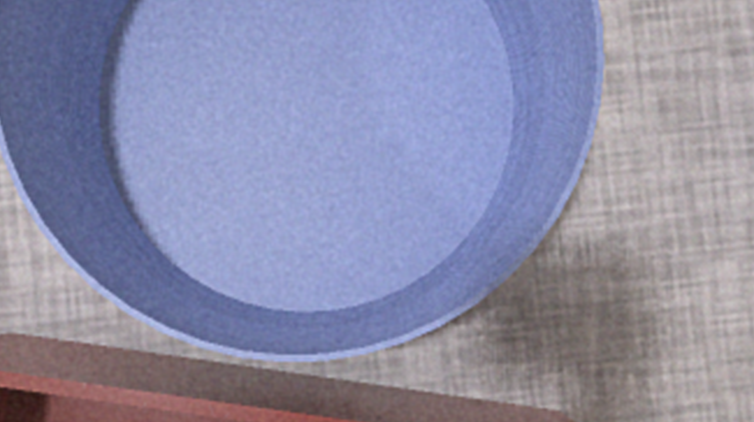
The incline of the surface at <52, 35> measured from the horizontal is 83 degrees.
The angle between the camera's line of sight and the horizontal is 85 degrees.
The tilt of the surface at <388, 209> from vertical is 90 degrees.
